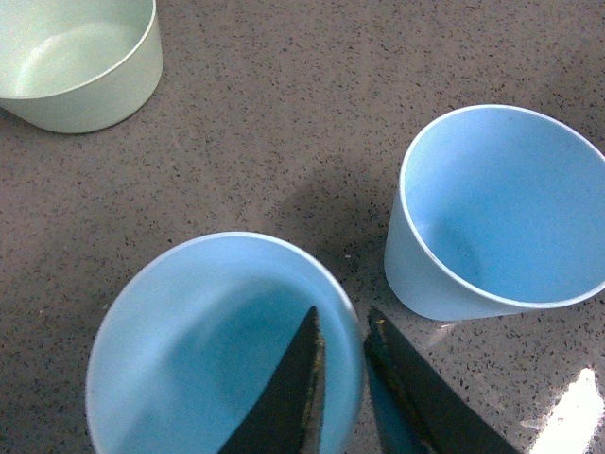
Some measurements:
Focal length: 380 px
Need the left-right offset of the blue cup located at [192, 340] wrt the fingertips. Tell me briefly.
Probably 2.0 inches to the left.
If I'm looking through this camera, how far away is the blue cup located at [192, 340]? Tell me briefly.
Around 5.7 inches.
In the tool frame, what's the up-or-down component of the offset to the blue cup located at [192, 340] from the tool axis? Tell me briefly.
Moving 1.5 inches down aligns it.
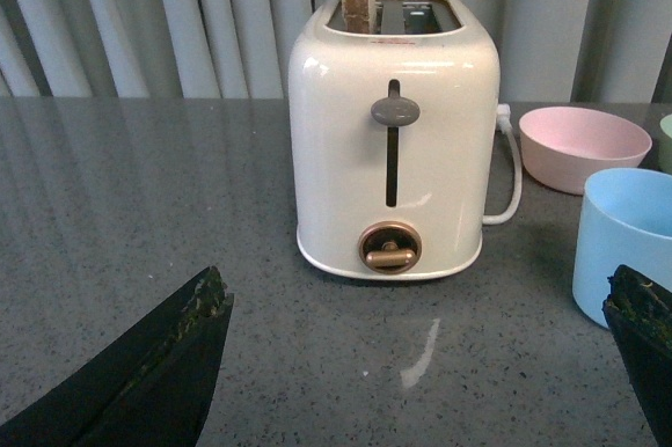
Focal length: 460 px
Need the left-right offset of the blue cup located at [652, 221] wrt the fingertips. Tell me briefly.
Probably 7.0 inches to the right.
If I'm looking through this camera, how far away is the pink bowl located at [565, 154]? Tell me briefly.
Around 15.5 inches.
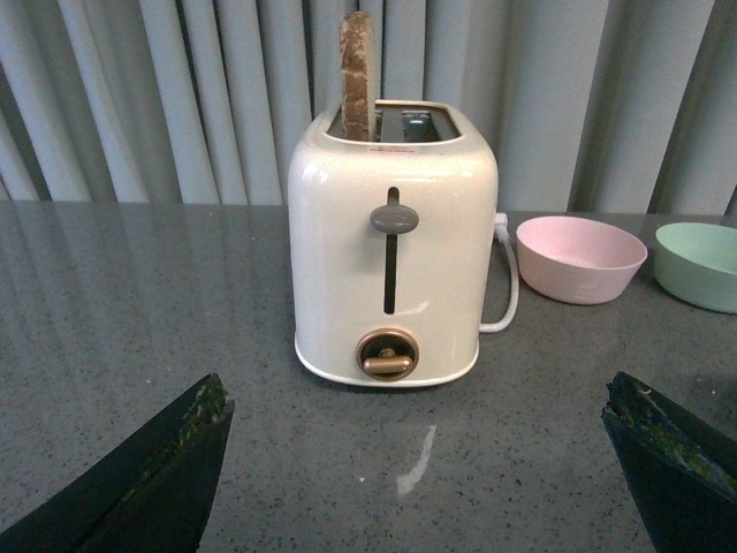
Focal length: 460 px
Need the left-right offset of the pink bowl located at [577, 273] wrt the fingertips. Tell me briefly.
Probably 6.8 inches to the right.
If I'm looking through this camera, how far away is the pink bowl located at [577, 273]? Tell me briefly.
Around 15.5 inches.
